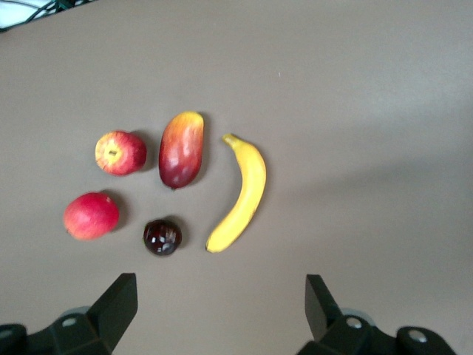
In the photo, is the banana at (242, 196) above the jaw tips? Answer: Yes.
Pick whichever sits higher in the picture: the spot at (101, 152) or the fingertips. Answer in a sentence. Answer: The spot at (101, 152) is higher in the picture.
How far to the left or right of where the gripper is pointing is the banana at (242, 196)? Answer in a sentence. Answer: The lateral offset of the banana at (242, 196) from the gripper fingertips is 1.6 cm right.
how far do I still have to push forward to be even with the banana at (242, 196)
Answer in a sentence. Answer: In the pointing direction, the distance still to close between the jaws and the banana at (242, 196) is 27.6 cm.
